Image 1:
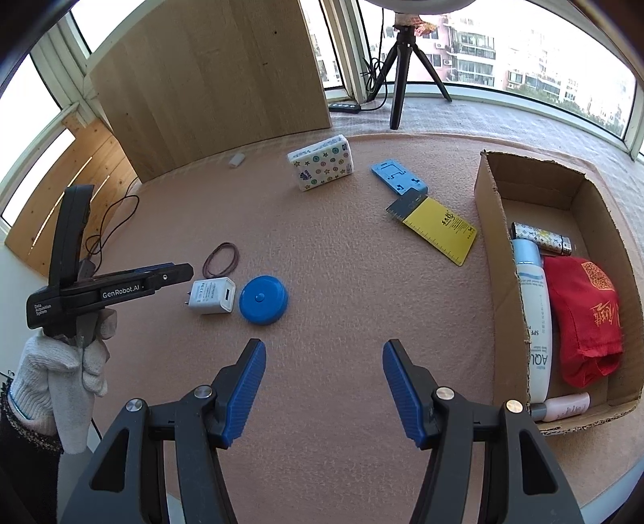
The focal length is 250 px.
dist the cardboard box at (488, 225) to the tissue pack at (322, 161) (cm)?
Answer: ~19.8 centimeters.
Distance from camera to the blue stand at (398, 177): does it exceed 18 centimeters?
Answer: Yes.
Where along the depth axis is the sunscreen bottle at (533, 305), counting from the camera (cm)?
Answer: ~14.4 centimeters.
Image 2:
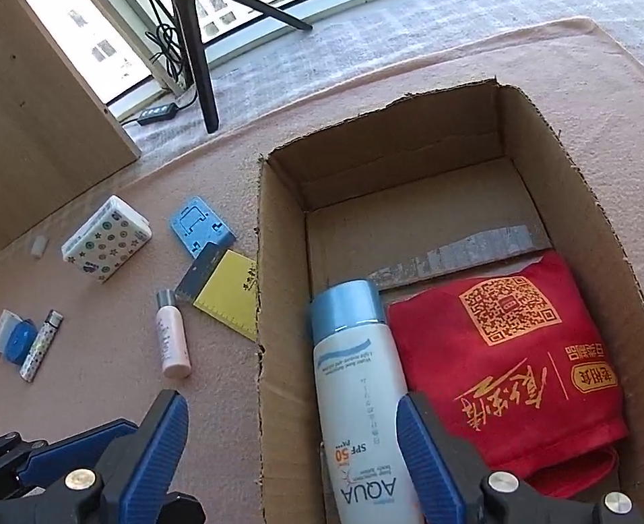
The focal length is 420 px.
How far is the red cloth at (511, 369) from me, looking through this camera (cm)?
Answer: ~15.0 centimeters.
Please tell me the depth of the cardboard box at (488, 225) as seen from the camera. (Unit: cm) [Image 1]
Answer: ~19.4 centimeters.
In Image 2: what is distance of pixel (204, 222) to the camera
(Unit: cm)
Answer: ~33.9 centimeters.
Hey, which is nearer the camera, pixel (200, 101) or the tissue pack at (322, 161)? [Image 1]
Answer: The tissue pack at (322, 161).
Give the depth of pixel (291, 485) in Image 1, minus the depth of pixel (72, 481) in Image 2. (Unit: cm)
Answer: 9.1 centimeters.
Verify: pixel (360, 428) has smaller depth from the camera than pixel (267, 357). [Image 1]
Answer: Yes.
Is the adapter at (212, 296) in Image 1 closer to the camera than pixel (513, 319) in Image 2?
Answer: No.
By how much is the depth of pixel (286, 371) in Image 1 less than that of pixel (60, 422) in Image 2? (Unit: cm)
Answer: 9.1 centimeters.
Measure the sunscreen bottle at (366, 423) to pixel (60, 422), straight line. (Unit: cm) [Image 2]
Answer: ~28.9 centimeters.
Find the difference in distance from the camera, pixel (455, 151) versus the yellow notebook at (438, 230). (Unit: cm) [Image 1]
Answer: ~5.6 centimeters.
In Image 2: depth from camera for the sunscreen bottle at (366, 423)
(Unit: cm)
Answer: ~18.1 centimeters.
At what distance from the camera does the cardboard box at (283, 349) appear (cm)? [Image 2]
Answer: ~20.7 centimeters.
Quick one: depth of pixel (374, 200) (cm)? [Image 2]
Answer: ~28.6 centimeters.
